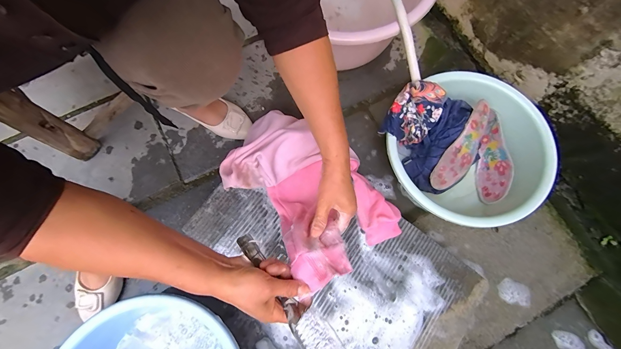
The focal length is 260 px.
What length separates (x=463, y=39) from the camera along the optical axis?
0.762 m

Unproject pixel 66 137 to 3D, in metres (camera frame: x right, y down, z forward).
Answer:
(-0.543, -0.083, 0.588)

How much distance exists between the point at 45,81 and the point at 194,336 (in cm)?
79.1

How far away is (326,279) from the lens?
358 millimetres

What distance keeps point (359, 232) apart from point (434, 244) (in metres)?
0.174

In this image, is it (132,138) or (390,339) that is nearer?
(390,339)

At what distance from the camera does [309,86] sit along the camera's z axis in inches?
14.46

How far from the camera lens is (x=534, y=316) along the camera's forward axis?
60.8 cm

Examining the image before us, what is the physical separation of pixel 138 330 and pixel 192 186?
1.054 ft

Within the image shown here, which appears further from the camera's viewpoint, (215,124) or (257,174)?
(215,124)

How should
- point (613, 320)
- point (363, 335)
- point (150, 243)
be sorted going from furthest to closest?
point (613, 320) → point (363, 335) → point (150, 243)

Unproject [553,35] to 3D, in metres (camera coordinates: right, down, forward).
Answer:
(0.520, -0.298, 0.564)

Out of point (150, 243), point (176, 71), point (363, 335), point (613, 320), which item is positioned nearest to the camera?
point (176, 71)

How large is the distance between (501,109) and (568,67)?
0.138m

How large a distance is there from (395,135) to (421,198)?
5.79 inches

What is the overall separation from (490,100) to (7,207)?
0.847 metres

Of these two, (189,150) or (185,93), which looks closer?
(185,93)

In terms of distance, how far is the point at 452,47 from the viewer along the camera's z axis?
79.2cm

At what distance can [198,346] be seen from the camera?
0.555 m

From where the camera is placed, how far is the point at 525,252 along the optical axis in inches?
25.30

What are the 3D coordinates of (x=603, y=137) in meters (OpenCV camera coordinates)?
(0.637, -0.081, 0.573)

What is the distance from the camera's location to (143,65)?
0.267m

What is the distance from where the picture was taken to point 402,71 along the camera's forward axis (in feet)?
2.499
